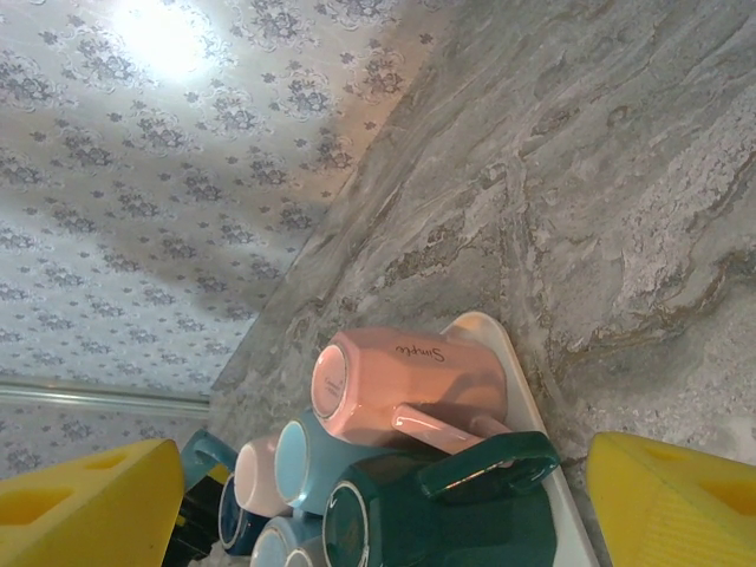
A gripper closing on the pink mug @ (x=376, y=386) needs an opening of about 6.6 centimetres.
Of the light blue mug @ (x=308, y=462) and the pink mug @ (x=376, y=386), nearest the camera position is the pink mug.
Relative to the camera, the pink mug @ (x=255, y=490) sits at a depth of 37.4 centimetres.
